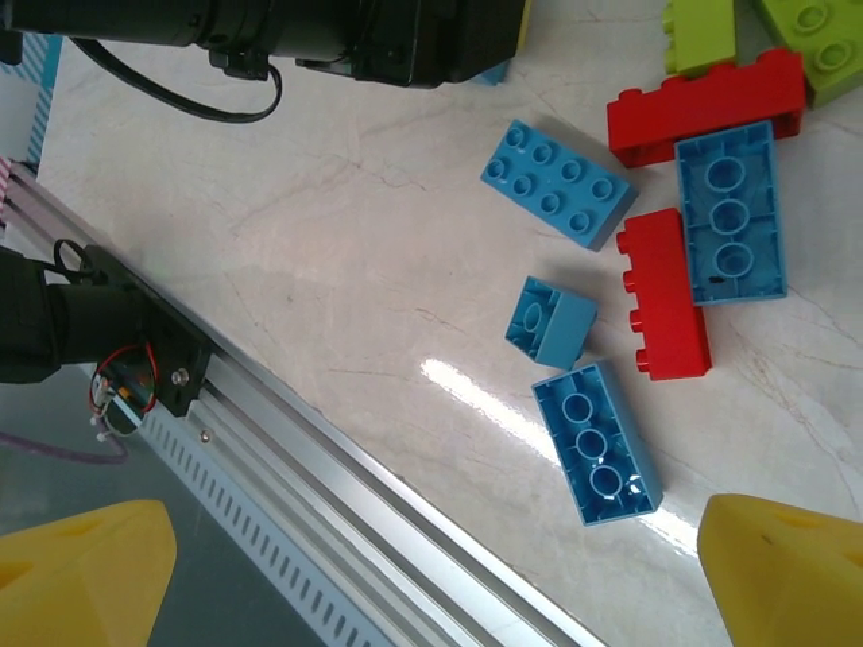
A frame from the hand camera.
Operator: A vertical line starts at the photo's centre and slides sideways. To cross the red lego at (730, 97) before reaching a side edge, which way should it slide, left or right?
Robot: right
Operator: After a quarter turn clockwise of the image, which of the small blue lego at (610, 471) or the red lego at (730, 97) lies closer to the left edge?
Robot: the small blue lego
